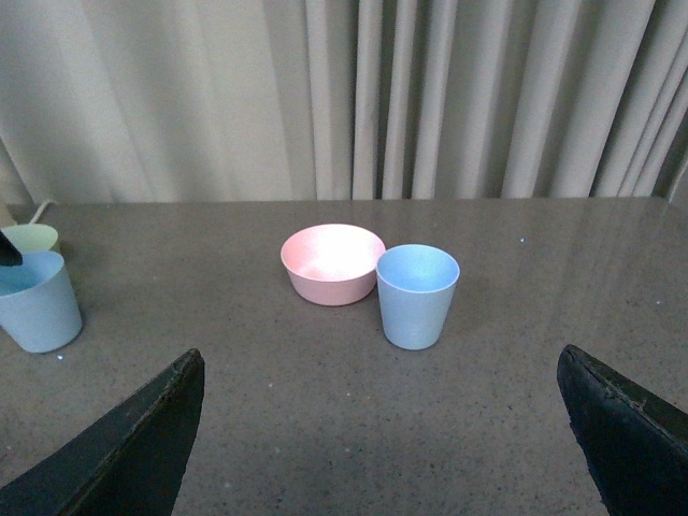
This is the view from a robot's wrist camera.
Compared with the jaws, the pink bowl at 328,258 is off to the left.
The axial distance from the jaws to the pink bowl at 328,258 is 15.8 in.
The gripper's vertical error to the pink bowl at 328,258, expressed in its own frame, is 7.9 in down.
